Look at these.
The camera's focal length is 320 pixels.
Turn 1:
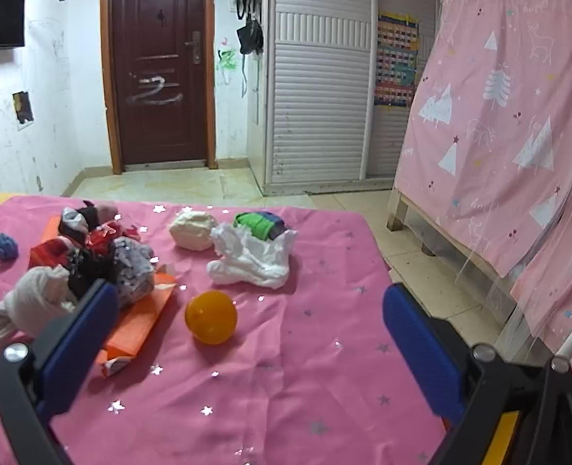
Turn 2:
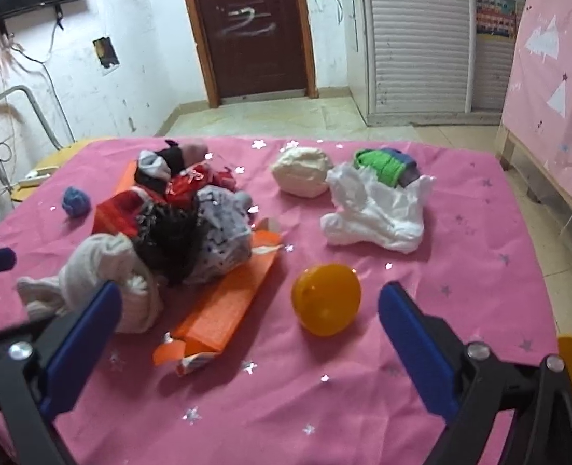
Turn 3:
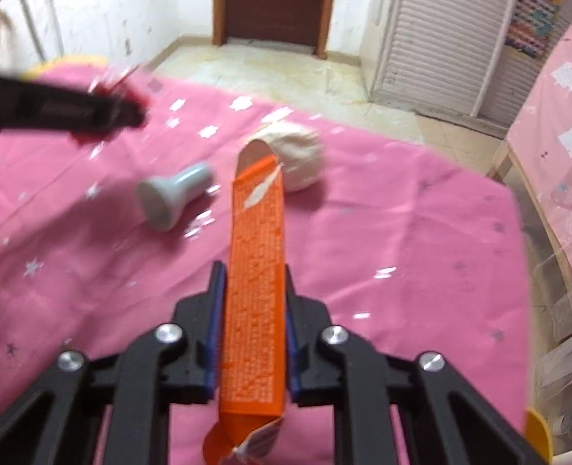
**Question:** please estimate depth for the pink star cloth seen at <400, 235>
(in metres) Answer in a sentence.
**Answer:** The pink star cloth seen at <400, 235> sits 0.21 m from the camera.

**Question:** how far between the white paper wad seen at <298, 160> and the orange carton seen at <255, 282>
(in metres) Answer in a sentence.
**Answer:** The direct distance between the white paper wad seen at <298, 160> and the orange carton seen at <255, 282> works out to 0.12 m.

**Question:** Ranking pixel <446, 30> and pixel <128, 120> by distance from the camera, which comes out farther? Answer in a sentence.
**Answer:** Of pixel <446, 30> and pixel <128, 120>, the more remote from the camera is pixel <446, 30>.

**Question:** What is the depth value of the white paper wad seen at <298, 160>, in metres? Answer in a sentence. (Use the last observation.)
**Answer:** The white paper wad seen at <298, 160> lies at roughly 0.21 m from the camera.

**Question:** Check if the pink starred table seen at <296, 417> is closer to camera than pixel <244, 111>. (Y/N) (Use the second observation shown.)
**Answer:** Y

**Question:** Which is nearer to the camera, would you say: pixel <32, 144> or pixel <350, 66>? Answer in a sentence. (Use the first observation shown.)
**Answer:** Looking at pixel <32, 144> and pixel <350, 66>, the camera sits closer to pixel <32, 144>.

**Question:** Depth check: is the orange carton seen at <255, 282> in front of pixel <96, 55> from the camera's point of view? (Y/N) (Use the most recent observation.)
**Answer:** Y

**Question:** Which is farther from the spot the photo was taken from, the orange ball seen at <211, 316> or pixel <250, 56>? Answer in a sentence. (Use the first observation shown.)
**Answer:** Between the orange ball seen at <211, 316> and pixel <250, 56>, the one lying at greater depth is pixel <250, 56>.

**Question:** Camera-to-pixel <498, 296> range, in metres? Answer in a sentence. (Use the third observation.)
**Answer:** The scene depth at pixel <498, 296> is 0.18 m.

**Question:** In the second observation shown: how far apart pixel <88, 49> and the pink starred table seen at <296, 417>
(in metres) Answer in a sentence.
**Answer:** Between pixel <88, 49> and the pink starred table seen at <296, 417>, the distance is 1.84 m.

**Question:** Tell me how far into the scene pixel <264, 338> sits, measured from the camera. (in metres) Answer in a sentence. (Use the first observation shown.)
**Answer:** The image puts pixel <264, 338> at a depth of 0.24 m.

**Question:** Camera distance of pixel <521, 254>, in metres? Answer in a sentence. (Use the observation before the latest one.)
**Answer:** The range from the camera to pixel <521, 254> is 0.20 m.

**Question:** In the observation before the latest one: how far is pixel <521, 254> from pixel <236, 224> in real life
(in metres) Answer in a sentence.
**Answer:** The real-world distance between pixel <236, 224> and pixel <521, 254> is approximately 0.22 m.

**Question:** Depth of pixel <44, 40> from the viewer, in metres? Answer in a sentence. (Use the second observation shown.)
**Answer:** The image puts pixel <44, 40> at a depth of 0.91 m.

